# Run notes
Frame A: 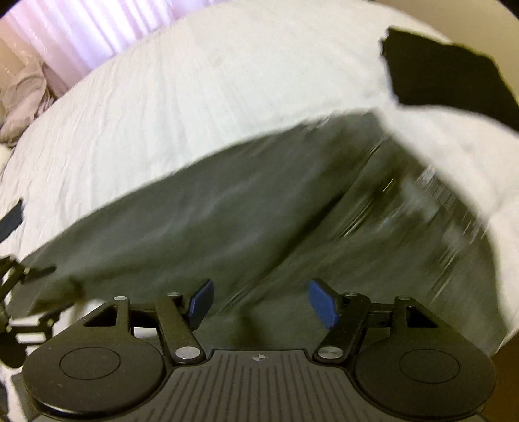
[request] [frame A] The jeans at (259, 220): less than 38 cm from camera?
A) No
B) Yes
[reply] B
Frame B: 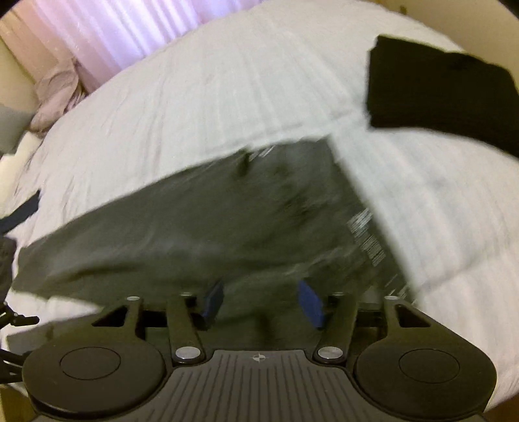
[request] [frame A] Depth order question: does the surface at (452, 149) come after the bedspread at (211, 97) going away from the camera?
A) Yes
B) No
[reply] B
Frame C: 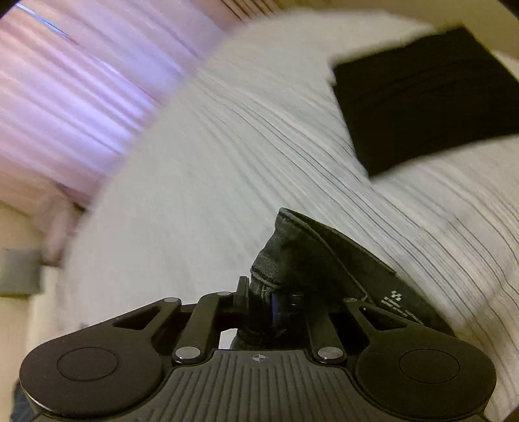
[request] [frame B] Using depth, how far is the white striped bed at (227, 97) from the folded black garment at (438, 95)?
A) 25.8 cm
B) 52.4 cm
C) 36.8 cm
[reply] C
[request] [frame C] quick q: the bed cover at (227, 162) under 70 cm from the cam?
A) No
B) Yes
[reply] B
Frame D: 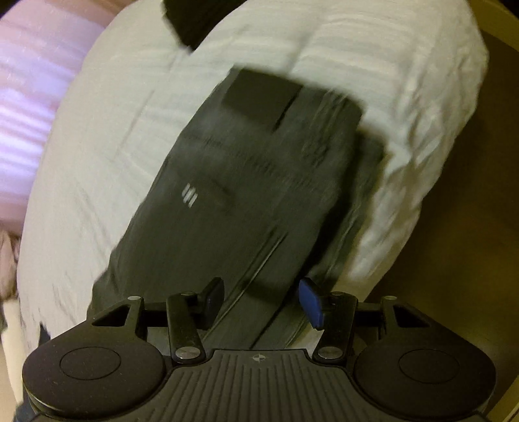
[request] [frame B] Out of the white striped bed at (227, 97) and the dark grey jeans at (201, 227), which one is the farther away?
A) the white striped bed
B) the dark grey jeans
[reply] A
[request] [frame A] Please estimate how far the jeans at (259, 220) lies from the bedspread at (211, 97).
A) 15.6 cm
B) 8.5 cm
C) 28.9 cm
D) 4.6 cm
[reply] C
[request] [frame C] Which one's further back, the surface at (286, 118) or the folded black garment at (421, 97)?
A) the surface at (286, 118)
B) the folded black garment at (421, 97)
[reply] A
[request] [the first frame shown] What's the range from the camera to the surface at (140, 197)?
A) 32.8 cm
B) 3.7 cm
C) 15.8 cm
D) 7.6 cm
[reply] A
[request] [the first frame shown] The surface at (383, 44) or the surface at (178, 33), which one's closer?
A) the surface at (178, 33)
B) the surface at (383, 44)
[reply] B
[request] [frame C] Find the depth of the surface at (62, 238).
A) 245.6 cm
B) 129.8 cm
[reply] B
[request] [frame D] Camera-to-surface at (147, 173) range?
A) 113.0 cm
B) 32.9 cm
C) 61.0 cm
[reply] B
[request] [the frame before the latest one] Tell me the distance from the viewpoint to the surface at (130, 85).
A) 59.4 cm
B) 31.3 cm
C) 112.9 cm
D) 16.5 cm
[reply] C
